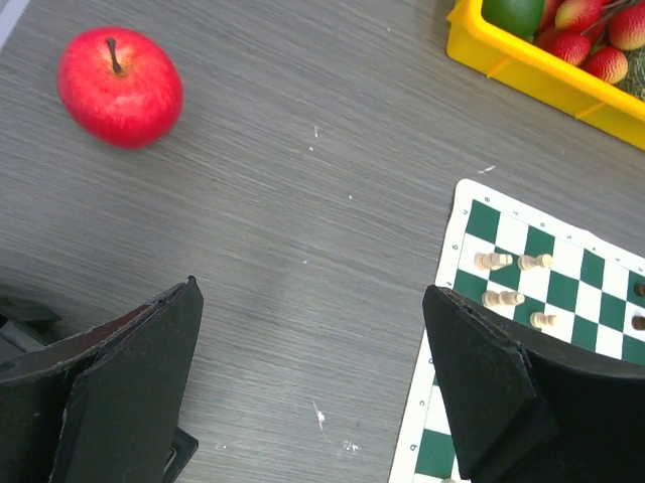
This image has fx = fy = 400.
1. From the camera's view, which side of the red apple at (119, 83) should I push, right or left, to slide it toward the red fruit at (608, 64)?
Left.
2. Which of the red apple at (119, 83) or the red fruit at (608, 64) would come nearer the other if slid rightward in the camera's view?
The red apple.
3. Which side edge of the image is the board at (588, 287) close to, right or left?
Right.
